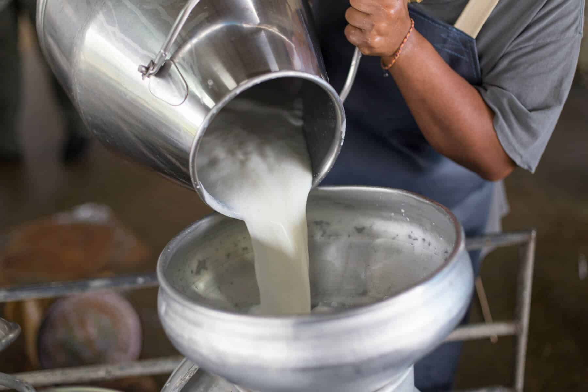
Of the two, the funnel rim located at (x=314, y=317) and the beaded bracelet located at (x=398, y=50), the farther is the beaded bracelet.
The longest side of the funnel rim located at (x=314, y=317) is approximately 11.3 inches.
From one end to the other, the beaded bracelet located at (x=398, y=50) is roughly 2.9 inches.
